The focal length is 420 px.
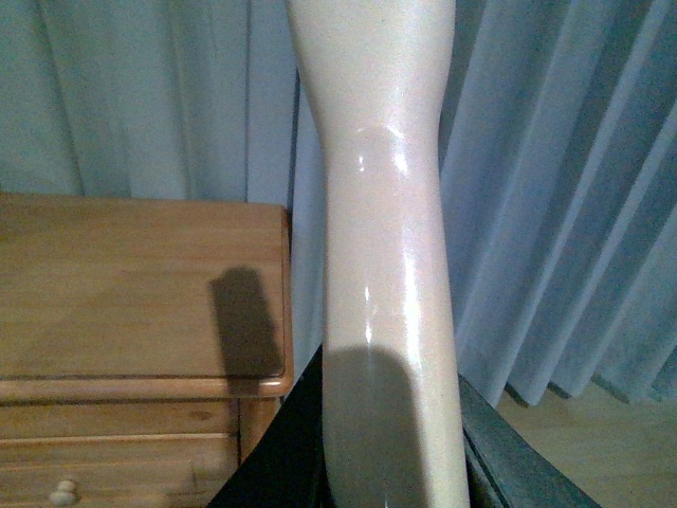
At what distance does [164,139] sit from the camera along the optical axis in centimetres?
69.8

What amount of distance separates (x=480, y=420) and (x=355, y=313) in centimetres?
2.9

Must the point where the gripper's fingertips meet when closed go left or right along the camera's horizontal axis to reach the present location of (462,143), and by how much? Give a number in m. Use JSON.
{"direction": "right", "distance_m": 0.200}

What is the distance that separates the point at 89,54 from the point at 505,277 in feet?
2.81

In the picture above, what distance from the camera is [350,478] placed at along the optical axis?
63 mm

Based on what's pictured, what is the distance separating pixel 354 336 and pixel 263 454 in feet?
0.07

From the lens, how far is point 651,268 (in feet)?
2.94

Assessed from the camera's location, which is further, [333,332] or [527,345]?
[527,345]

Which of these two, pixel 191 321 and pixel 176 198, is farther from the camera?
pixel 176 198

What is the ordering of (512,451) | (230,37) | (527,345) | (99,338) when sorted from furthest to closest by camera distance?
(527,345) > (230,37) > (99,338) > (512,451)

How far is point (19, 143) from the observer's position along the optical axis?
67.7 centimetres

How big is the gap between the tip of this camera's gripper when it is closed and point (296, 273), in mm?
725

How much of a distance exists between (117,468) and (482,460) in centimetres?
56.7

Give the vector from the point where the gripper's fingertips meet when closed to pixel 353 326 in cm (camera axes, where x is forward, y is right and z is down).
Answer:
(-3.1, -0.5, -1.1)

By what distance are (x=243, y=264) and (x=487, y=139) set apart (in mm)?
467

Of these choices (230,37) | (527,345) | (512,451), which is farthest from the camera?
(527,345)

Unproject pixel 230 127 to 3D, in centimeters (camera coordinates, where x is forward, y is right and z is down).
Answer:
(71.3, -18.5, -22.3)

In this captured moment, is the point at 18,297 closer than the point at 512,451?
No

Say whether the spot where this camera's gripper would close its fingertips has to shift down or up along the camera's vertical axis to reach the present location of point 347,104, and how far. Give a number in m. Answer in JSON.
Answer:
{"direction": "up", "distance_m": 0.053}

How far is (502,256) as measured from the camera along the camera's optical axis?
0.86 m

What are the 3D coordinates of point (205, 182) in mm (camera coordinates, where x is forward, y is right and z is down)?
(764, -242, -138)

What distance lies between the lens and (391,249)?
7.2cm

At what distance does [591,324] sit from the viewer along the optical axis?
0.99 m

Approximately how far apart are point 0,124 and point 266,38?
441 mm

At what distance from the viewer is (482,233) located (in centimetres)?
79.9

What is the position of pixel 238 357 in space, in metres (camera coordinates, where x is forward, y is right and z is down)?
(0.461, -0.110, 0.108)

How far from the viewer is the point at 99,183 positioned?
2.451 ft
